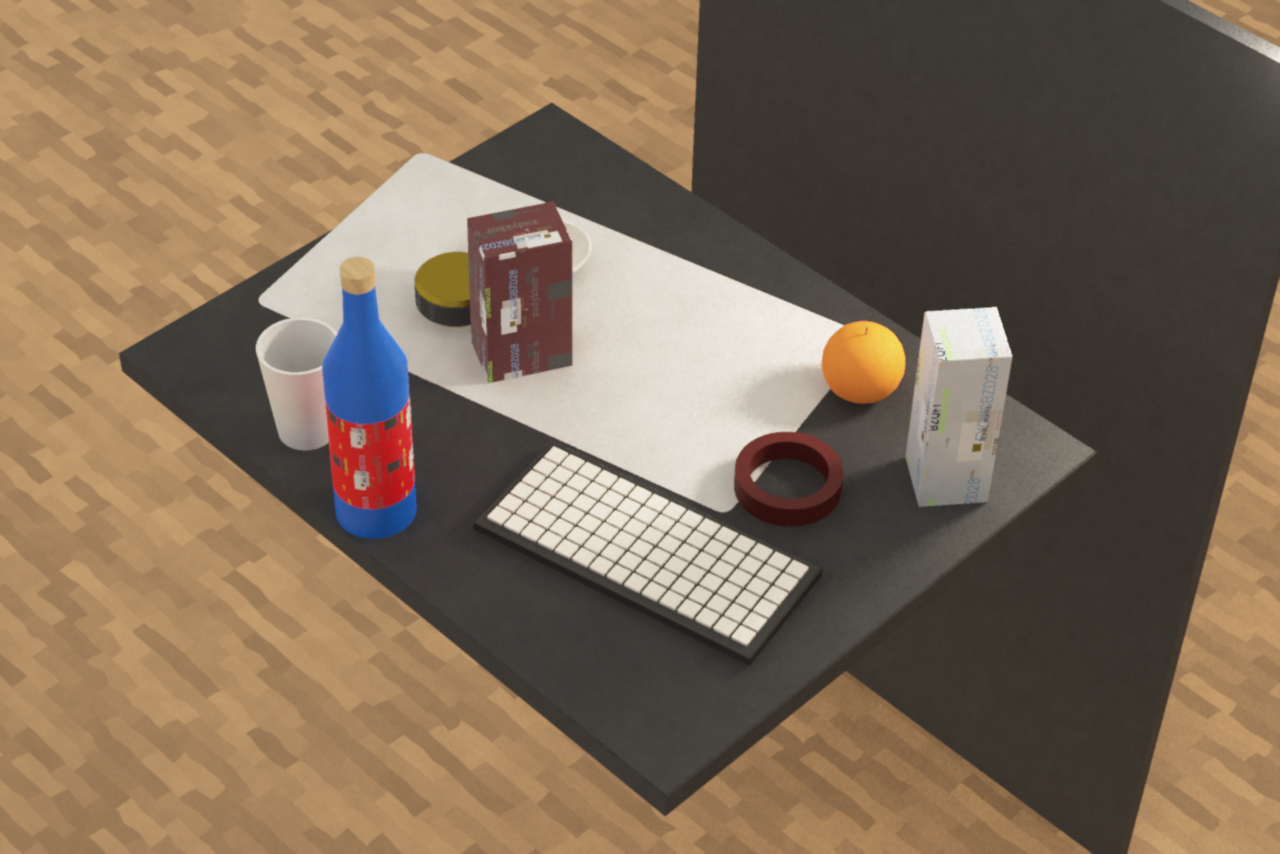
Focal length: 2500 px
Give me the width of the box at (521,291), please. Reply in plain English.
The breadth of the box at (521,291) is about 0.10 metres.

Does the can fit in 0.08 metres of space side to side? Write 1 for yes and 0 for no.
1

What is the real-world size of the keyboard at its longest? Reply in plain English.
The maximum extent of the keyboard is roughly 0.30 metres.

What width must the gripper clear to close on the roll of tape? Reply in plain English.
The true width of the roll of tape is 0.10 metres.

